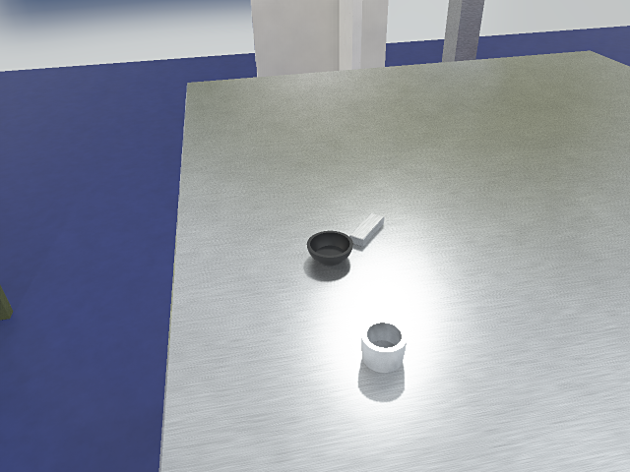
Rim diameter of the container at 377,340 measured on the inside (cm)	2.9
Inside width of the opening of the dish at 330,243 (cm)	4.4
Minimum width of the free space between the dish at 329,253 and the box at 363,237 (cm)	1.2
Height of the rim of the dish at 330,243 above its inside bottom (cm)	1.4
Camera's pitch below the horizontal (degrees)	34
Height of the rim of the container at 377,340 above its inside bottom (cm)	2.1
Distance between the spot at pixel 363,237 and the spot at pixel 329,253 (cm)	4.5
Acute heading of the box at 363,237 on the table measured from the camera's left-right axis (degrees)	59
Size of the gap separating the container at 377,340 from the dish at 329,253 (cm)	10.7
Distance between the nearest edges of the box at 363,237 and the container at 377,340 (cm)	14.5
